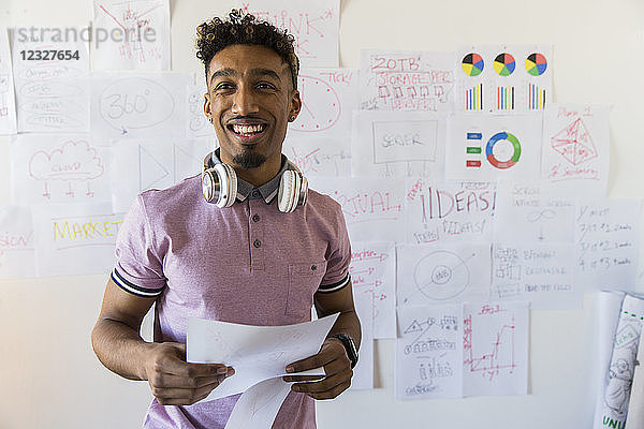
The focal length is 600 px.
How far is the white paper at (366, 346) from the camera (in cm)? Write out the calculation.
Edges: (365, 291), (362, 390)
Actual size ≈ 34.6 cm
Size in the image = √((365 - 362)² + (390 - 291)²) = 99 px
Depth = focal length · actual size / size in the image = 600 · 34.6 / 99 = 209.7 cm
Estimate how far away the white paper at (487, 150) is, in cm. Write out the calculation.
Edges: (445, 147), (542, 147)
Actual size ≈ 34.6 cm
Size in the image = 542 - 445 = 97 px
Depth = focal length · actual size / size in the image = 600 · 34.6 / 97 = 214.0 cm
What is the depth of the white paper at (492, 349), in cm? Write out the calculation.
Edges: (496, 304), (496, 396)
Actual size ≈ 33.5 cm
Size in the image = 396 - 304 = 92 px
Depth = focal length · actual size / size in the image = 600 · 33.5 / 92 = 218.5 cm
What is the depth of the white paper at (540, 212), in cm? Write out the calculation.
Edges: (495, 212), (576, 212)
Actual size ≈ 29.6 cm
Size in the image = 576 - 495 = 81 px
Depth = focal length · actual size / size in the image = 600 · 29.6 / 81 = 219.3 cm
